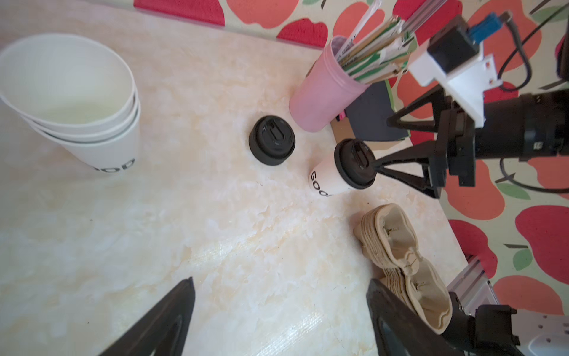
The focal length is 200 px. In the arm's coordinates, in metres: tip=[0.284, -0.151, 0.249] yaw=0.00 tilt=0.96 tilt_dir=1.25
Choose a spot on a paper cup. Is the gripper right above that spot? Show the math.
Paper cup: at (66, 80)
Going straight down, the gripper lands at: (210, 276)
Error right in the image ≈ -0.176 m
Error up in the image ≈ 0.170 m
Image right, in the arm's axes = (cos(yaw), sin(yaw)) = (cos(0.00), sin(0.00)) = (1.000, 0.000)
Image up, in the arm's axes = (-sin(yaw), cos(yaw)) = (0.000, 1.000)
Move = error right * image right + error up * image up = -0.176 * (1.000, 0.000) + 0.170 * (0.000, 1.000) = (-0.176, 0.170) m
Target = tip + move = (0.284, -0.151) + (-0.176, 0.170) = (0.108, 0.019) m
Distance to move = sqrt((-0.176)^2 + 0.170^2) = 0.245 m
Lined up (within 0.02 m)? 0.245 >= 0.02, so no
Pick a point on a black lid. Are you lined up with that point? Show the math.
Black lid: at (271, 136)
Going straight down, the gripper lands at: (210, 276)
Error right in the image ≈ 0.075 m
Error up in the image ≈ 0.220 m
Image right, in the arm's axes = (cos(yaw), sin(yaw)) = (cos(0.00), sin(0.00)) = (1.000, 0.000)
Image up, in the arm's axes = (-sin(yaw), cos(yaw)) = (0.000, 1.000)
Move = error right * image right + error up * image up = 0.075 * (1.000, 0.000) + 0.220 * (0.000, 1.000) = (0.075, 0.220) m
Target = tip + move = (0.284, -0.151) + (0.075, 0.220) = (0.359, 0.069) m
Distance to move = sqrt(0.075^2 + 0.220^2) = 0.232 m
Lined up (within 0.02 m)? 0.232 >= 0.02, so no
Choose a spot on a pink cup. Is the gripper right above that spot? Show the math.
Pink cup: at (329, 90)
Going straight down, the gripper lands at: (210, 276)
Error right in the image ≈ 0.163 m
Error up in the image ≈ 0.298 m
Image right, in the arm's axes = (cos(yaw), sin(yaw)) = (cos(0.00), sin(0.00)) = (1.000, 0.000)
Image up, in the arm's axes = (-sin(yaw), cos(yaw)) = (0.000, 1.000)
Move = error right * image right + error up * image up = 0.163 * (1.000, 0.000) + 0.298 * (0.000, 1.000) = (0.163, 0.298) m
Target = tip + move = (0.284, -0.151) + (0.163, 0.298) = (0.447, 0.147) m
Distance to move = sqrt(0.163^2 + 0.298^2) = 0.340 m
Lined up (within 0.02 m)? 0.340 >= 0.02, so no
